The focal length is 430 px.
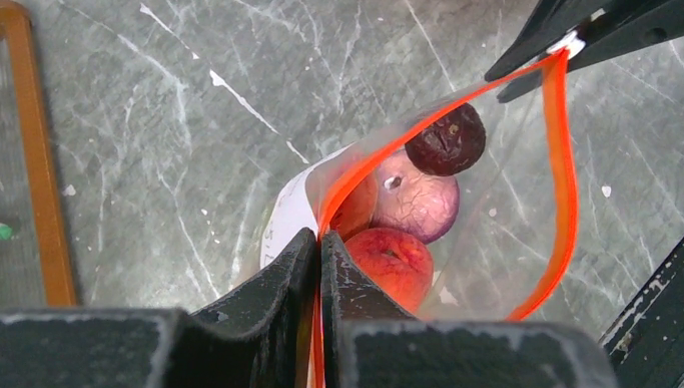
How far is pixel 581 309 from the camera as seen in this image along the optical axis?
1.218 feet

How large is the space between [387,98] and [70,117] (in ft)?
1.043

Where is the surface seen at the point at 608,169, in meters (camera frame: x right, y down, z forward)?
(0.247, -0.022, 0.401)

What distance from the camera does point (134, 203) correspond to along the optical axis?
403 mm

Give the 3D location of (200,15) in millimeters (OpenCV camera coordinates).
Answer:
(-150, -190, 452)

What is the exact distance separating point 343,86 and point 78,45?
28.5cm

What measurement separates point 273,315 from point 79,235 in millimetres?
398

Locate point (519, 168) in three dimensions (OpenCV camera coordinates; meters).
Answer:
(0.165, -0.023, 0.403)

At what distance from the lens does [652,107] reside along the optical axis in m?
0.414

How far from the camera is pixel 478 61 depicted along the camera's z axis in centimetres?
43.0

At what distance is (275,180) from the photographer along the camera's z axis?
1.330 ft

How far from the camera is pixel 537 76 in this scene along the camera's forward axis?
23.5 cm

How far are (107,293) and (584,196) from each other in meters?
0.440

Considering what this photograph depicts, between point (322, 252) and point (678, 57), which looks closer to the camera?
point (322, 252)

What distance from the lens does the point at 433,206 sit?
0.286 meters

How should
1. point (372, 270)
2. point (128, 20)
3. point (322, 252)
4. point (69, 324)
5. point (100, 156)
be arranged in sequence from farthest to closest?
1. point (128, 20)
2. point (100, 156)
3. point (372, 270)
4. point (322, 252)
5. point (69, 324)

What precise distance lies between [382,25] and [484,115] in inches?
5.51

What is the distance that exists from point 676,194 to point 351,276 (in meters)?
0.421

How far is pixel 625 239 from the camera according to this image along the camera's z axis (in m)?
0.385

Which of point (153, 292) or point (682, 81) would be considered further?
point (682, 81)

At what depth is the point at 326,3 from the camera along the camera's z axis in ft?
1.481

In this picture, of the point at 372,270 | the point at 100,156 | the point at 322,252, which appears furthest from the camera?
the point at 100,156
